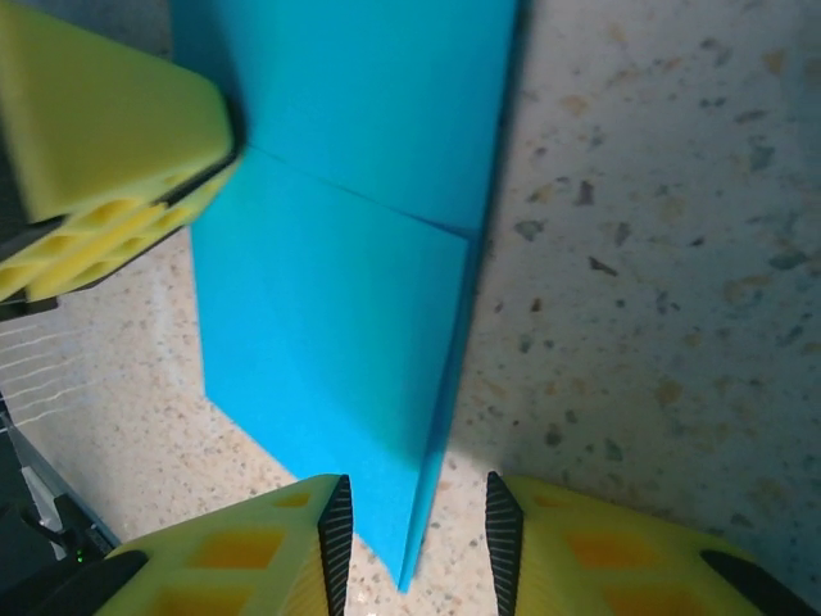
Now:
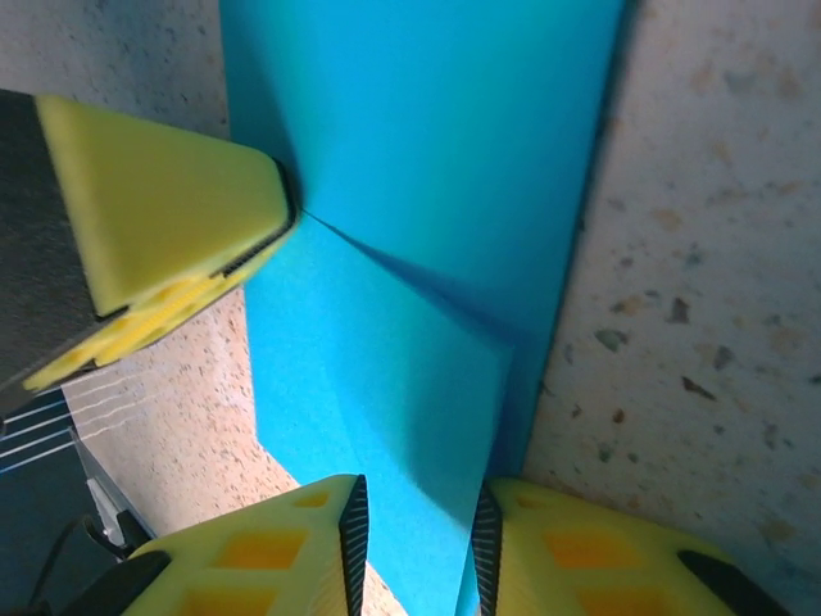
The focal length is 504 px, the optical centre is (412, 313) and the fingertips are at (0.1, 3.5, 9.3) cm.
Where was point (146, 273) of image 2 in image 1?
[84, 183]
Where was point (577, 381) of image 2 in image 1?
[500, 276]
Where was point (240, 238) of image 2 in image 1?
[184, 160]
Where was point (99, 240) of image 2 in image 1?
[31, 144]
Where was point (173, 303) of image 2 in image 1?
[115, 231]
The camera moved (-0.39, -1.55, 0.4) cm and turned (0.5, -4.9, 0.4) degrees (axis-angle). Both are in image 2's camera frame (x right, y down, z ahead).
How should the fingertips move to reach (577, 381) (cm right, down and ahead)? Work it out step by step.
Match in image 1: (500, 276)
Lens distortion: small
Corrected for the turn = (500, 276) rotated by (-0.5, 4.9, -0.4) degrees = (545, 279)
Shift in y = 279 − 381 = -102 px
Pixels from centre = 279 − 313 = -34 px
Depth = (focal length × move down − pixels from centre × move ahead) ÷ shift = (504 × (-1.55) − (-34) × 0.4) ÷ (-102) = (-781.2 − (-13.6)) ÷ (-102) = -767.6 ÷ (-102) = 7.5 cm
Right of the camera = (x − centre x) × depth ÷ focal length = (577 − 412) × 7.5 ÷ 504 = 2.5 cm
Down from the camera = (y − centre y) × depth ÷ focal length = (381 − 313) × 7.5 ÷ 504 = 1.0 cm
Offset = (right, down, depth) − fingertips = (2.5, 1.0, 7.5) − (0.1, 3.5, 9.3) = (2.4, -2.5, -1.8) cm
Would closing now pinch that exact spot? no
